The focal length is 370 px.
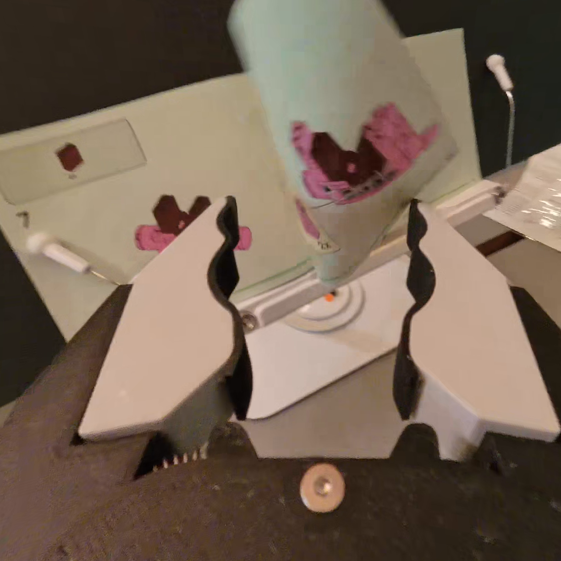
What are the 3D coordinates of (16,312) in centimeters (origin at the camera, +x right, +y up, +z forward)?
(-10.6, -1.0, 17.1)

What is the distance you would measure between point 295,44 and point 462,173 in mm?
172

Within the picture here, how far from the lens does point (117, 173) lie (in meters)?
0.164

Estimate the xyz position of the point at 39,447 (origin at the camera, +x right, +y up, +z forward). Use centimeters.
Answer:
(-3.7, -2.5, 6.8)

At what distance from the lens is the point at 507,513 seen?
48mm

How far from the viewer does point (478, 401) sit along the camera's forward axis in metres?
0.064

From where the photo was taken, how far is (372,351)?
1.057ft

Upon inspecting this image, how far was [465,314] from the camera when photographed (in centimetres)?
7.9

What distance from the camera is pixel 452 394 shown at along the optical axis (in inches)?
2.57

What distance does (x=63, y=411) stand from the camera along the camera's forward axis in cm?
7.2

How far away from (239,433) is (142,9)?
0.170m

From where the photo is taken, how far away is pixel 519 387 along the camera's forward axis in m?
0.065

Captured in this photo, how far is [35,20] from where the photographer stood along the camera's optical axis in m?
0.143

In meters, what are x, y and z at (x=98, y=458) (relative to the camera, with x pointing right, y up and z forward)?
(-0.027, -0.026, 0.065)
